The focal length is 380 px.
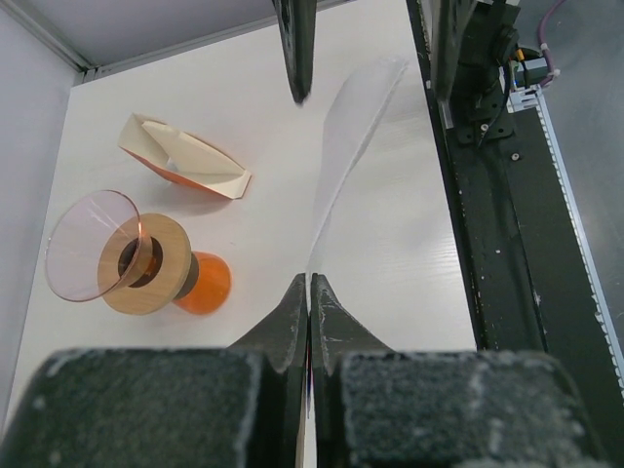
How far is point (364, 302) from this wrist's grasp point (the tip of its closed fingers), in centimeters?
35.3

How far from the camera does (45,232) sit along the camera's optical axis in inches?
27.25

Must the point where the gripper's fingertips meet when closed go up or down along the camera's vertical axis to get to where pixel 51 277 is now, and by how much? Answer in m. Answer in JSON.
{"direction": "down", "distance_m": 0.023}

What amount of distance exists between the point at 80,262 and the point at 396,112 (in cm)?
45.9

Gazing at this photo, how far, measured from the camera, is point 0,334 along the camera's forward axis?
61.1 centimetres

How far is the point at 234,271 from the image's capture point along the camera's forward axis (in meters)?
0.557

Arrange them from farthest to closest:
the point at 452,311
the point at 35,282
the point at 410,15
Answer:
the point at 35,282
the point at 410,15
the point at 452,311

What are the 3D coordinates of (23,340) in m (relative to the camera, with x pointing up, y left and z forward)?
(-0.173, 0.484, 0.626)

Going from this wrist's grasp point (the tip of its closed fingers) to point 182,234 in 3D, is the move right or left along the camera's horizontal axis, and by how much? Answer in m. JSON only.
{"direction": "left", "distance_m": 0.150}

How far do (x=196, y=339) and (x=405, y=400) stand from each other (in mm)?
553

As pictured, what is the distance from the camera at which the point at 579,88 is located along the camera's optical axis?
1.638ft

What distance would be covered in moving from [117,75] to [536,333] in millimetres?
862

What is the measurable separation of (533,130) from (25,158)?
0.841m

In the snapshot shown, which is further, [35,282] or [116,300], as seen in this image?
[35,282]

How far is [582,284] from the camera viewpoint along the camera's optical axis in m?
0.425

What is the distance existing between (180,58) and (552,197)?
687 mm

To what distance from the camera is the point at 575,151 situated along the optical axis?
475mm

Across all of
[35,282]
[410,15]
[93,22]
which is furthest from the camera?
[93,22]

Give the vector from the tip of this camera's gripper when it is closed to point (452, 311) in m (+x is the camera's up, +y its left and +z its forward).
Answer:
(-0.072, -0.168, 0.309)

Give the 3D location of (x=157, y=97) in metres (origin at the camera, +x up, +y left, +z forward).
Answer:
(0.266, 0.301, 0.720)

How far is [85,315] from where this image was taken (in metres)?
0.607

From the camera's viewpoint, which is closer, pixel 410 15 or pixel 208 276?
pixel 208 276

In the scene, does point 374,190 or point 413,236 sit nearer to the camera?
point 413,236

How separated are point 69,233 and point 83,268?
0.131ft

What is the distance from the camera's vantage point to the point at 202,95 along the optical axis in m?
0.689

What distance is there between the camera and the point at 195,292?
1.617ft

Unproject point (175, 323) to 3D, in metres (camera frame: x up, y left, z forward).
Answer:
(-0.127, 0.206, 0.557)
